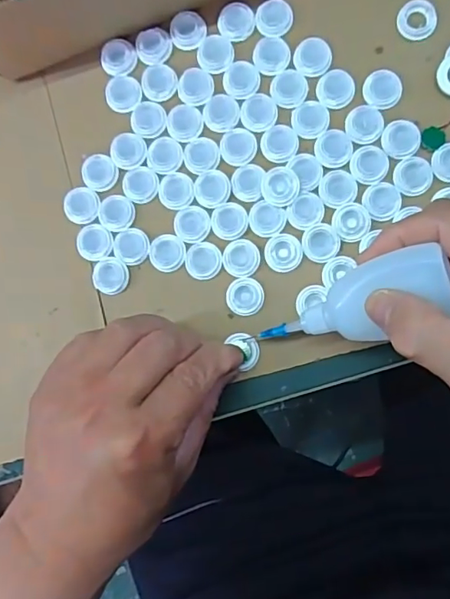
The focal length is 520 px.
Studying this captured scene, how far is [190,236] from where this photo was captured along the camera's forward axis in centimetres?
32.8

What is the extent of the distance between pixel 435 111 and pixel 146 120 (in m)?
0.176

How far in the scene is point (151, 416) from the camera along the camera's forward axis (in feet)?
0.821

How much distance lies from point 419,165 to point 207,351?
165 millimetres

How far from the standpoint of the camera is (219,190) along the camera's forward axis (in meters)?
0.327

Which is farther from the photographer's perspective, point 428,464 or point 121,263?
point 428,464

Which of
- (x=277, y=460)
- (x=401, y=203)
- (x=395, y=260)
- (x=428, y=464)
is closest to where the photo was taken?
(x=395, y=260)

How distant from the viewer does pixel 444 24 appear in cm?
31.1

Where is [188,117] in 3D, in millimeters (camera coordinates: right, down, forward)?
(-21, -111, 337)

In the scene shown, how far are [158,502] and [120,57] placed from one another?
0.269 meters

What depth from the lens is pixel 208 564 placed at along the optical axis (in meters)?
0.414

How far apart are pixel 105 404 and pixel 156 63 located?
21.7cm

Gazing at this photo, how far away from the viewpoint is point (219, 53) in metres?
0.338

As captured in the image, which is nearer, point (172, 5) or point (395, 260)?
point (395, 260)

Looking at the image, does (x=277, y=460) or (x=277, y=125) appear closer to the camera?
(x=277, y=125)

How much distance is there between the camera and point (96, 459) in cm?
24.6

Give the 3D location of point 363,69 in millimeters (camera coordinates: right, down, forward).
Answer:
(85, -139, 322)

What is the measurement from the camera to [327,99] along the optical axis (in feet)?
1.051

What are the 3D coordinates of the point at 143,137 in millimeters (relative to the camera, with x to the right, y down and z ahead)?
(-49, -99, 341)

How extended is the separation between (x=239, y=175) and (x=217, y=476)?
0.255 meters

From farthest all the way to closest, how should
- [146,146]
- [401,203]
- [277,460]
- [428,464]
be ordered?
[277,460] → [428,464] → [146,146] → [401,203]

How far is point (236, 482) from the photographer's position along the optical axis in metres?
0.438

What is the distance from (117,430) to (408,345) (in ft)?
0.456
